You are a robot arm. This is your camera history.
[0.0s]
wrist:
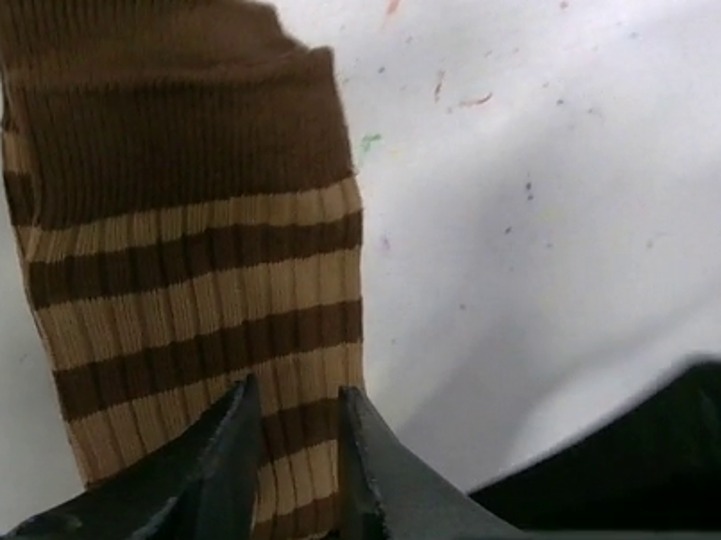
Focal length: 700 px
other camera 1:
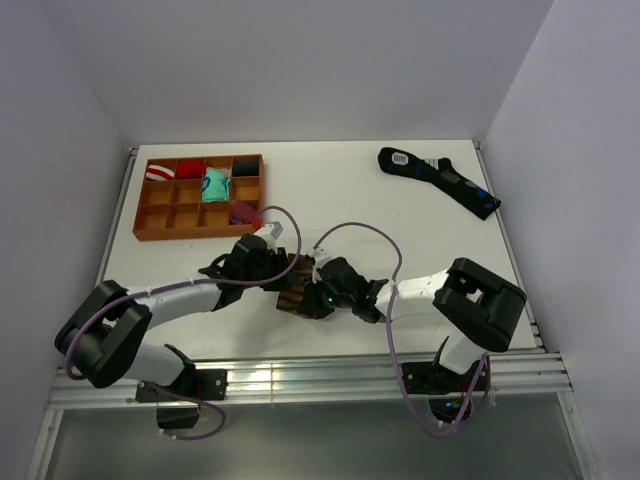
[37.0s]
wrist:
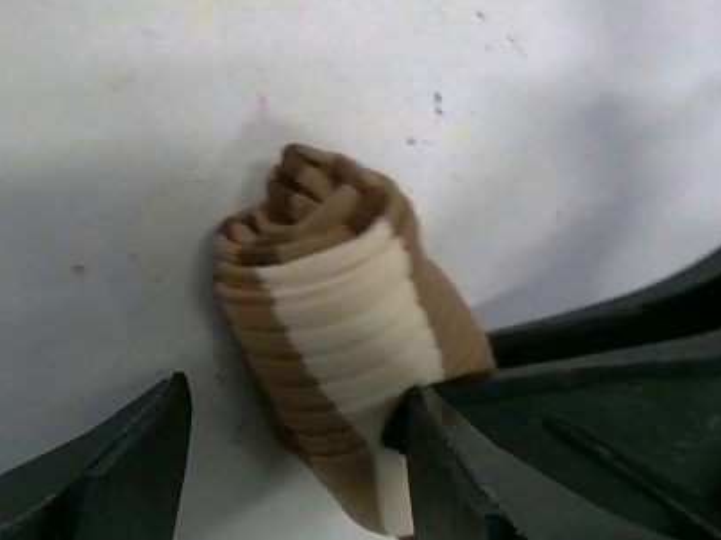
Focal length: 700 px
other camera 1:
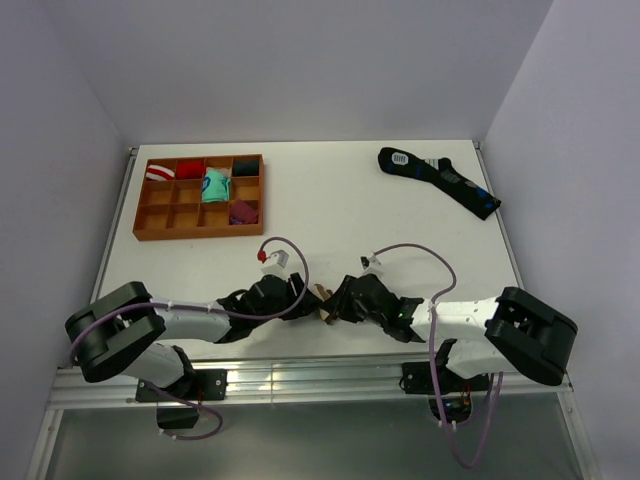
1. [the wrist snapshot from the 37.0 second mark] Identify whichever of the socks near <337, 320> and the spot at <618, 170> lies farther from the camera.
spot at <618, 170>
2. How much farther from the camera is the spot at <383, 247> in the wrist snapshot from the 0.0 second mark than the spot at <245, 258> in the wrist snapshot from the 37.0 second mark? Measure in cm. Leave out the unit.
7.2
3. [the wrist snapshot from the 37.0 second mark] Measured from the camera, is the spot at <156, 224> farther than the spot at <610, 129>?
no
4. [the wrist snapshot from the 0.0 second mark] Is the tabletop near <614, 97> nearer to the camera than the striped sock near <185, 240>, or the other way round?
striped sock
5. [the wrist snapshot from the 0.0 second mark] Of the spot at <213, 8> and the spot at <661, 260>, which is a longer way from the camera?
spot at <661, 260>
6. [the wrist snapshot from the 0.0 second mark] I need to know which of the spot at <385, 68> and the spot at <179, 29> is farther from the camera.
spot at <385, 68>
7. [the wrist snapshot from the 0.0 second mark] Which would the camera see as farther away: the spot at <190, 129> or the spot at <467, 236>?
spot at <467, 236>
